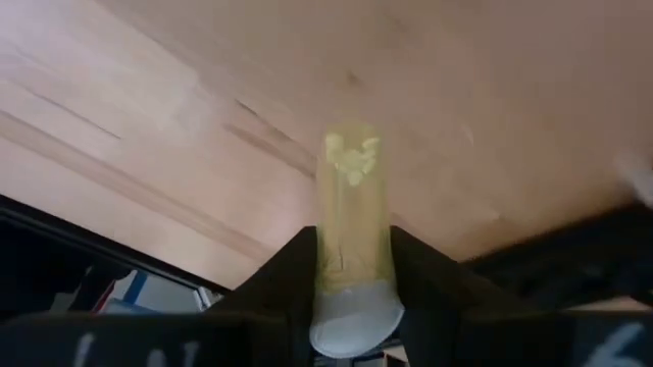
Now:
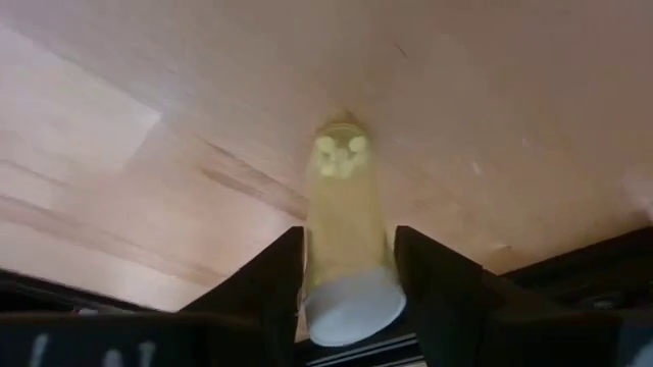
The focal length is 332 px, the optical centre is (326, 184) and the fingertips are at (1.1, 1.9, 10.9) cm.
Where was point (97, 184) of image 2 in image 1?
[145, 137]
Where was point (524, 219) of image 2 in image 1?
[512, 187]
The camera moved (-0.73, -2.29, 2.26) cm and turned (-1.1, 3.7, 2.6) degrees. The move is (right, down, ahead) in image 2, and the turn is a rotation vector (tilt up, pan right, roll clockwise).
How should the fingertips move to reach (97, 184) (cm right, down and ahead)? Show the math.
Match in image 1: (145, 137)
Lens distortion: small
With the camera's turn undone = (145, 137) rotated by (1.1, -3.7, -2.6) degrees = (113, 138)
Shift in y = 138 - 184 = -46 px
Pixels from centre = 138 - 184 = -46 px
Depth = (focal length * move down - pixels from centre * move ahead) / shift = (332 * (-2.29) - (-46) * 2.26) / (-46) = (-760.28 - (-103.96)) / (-46) = -656.32 / (-46) = 14.3 cm
Right of the camera = (x - centre x) * depth / focal length = (97 - 326) * 14.3 / 332 = -9.9 cm
Down from the camera = (y - centre y) * depth / focal length = (184 - 184) * 14.3 / 332 = 0.0 cm
From the fingertips = (right, down, depth) - fingertips = (-9.9, 0.0, 14.3) - (1.1, 1.9, 10.9) = (-11.0, -1.9, 3.4) cm
Is that point where the fingertips would close? no
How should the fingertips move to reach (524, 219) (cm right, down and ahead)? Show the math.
Match in image 1: (512, 187)
Lens distortion: small
With the camera's turn undone = (512, 187) rotated by (1.1, -3.7, -2.6) degrees = (485, 173)
Shift in y = 173 - 219 = -46 px
Pixels from centre = 173 - 184 = -11 px
Depth = (focal length * move down - pixels from centre * move ahead) / shift = (332 * (-2.29) - (-11) * 2.26) / (-46) = (-760.28 - (-24.86)) / (-46) = -735.42 / (-46) = 16.0 cm
Right of the camera: about 9.7 cm
Down from the camera: about 1.7 cm
From the fingertips = (right, down, depth) - fingertips = (9.7, 1.7, 16.0) - (1.1, 1.9, 10.9) = (8.6, -0.2, 5.1) cm
Is that point where the fingertips would close? no
